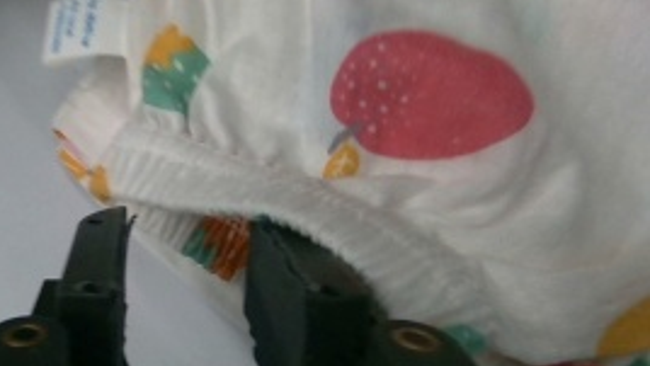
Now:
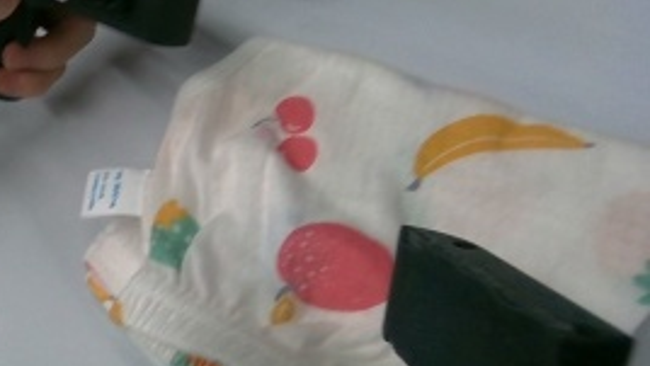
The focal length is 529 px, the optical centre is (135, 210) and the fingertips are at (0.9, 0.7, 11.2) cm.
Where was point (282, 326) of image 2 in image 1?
[346, 180]
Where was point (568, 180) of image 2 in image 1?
out of view
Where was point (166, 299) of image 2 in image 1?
[171, 152]
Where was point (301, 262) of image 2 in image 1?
[369, 92]
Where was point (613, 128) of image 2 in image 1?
out of view
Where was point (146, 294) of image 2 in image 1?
[141, 150]
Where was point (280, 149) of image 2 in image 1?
out of view
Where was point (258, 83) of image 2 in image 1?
out of view
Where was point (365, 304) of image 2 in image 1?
[473, 144]
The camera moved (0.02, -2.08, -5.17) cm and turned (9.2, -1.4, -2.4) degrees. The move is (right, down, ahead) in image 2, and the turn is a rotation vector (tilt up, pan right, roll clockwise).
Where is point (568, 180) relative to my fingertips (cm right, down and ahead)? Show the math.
Same point in image 1: out of view, so can't triangulate
Depth by eye ≈ 14.7 cm
Right of the camera ≈ 12.2 cm
Down from the camera ≈ -0.8 cm
Offset = (right, down, depth) − fingertips = (12.2, -0.8, 14.7) − (0.9, 0.7, 11.2) = (11.3, -1.5, 3.5) cm
If I closed now, would that point be between the fingertips? no
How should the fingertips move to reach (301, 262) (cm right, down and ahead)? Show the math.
Same point in image 1: (369, 92)
Lens distortion: small
With the camera's turn undone = (369, 92) rotated by (-9.2, 1.4, 2.4) degrees = (382, 188)
Parallax in x = 382 − 301 = 81 px
Pixels from centre = 382 − 135 = 247 px
Depth = (focal length × move right − pixels from centre × move ahead) / parallax = (529 × 0.02 − 247 × (-5.17)) / 81 = (10.58 − (-1276.99)) / 81 = 1287.57 / 81 = 15.9 cm
Right of the camera = (x − centre x) × depth / focal length = (301 − 135) × 15.9 / 529 = 5.0 cm
Down from the camera = (y − centre y) × depth / focal length = (262 − 210) × 15.9 / 529 = 1.6 cm
Offset = (right, down, depth) − fingertips = (5.0, 1.6, 15.9) − (0.9, 0.7, 11.2) = (4.1, 0.9, 4.7) cm
If I closed now, would that point be between the fingertips? no
